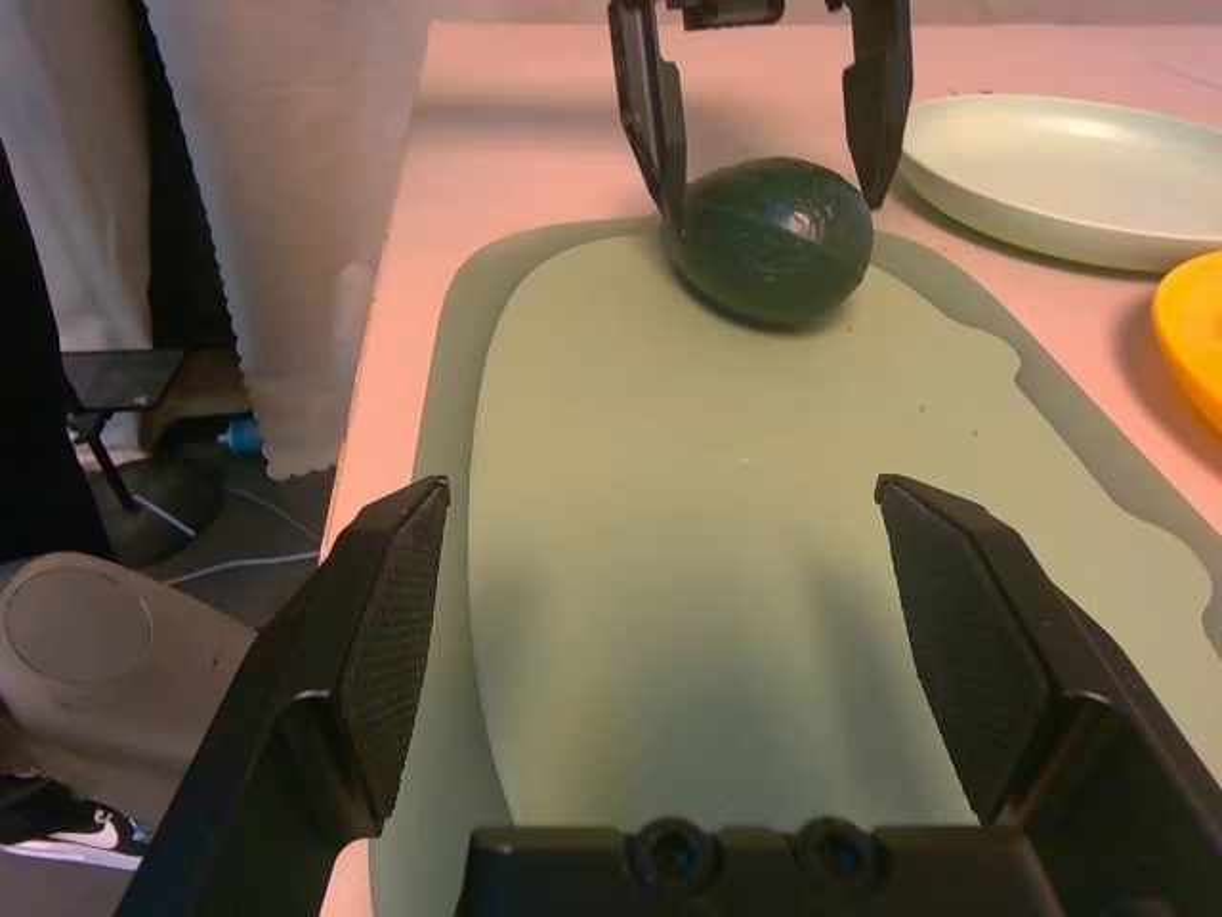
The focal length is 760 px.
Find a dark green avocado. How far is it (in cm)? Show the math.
Pixel: (774, 243)
Opposite edges: (688, 188), (855, 287)
Span in the image = √((855 - 688)² + (287 - 188)²) = 194 px
Real span ≈ 7.2 cm
Distance = focal length × real span / span in the image = 760 × 7.2 / 194 = 28.2 cm
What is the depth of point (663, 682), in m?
0.18
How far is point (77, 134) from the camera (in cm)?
92.6
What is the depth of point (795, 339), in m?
0.28
